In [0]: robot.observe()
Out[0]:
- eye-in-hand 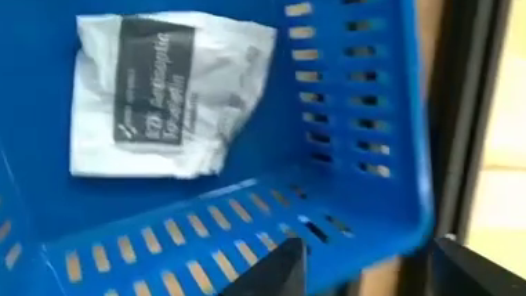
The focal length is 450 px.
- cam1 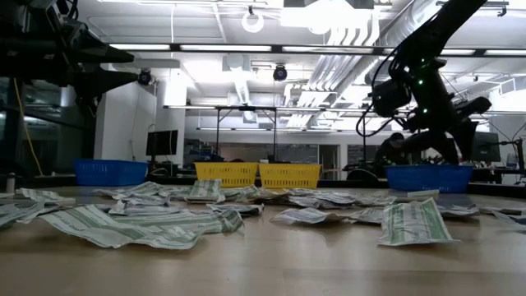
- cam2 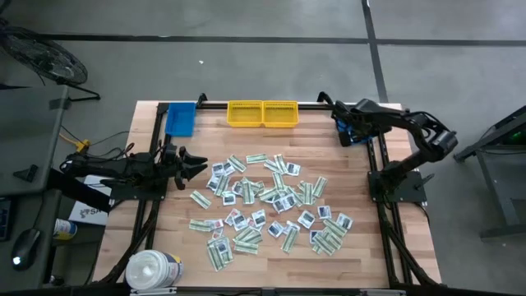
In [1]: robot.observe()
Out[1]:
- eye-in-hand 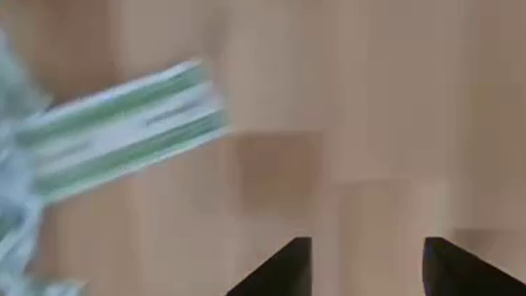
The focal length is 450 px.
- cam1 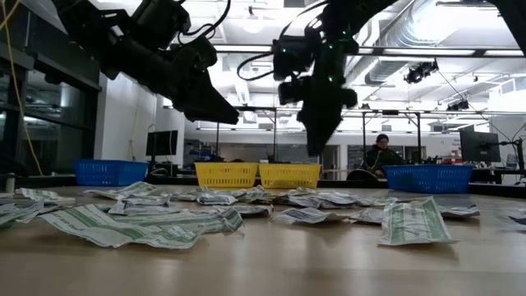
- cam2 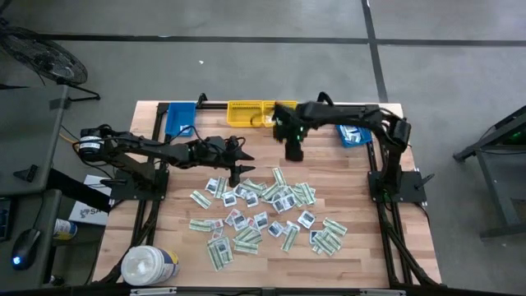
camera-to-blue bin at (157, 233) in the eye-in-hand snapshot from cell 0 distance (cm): 14.2
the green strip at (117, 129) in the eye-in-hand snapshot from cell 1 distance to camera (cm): 19.7
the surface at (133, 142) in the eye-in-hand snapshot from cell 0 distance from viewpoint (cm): 14.0
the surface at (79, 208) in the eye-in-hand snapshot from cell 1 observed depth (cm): 20.3
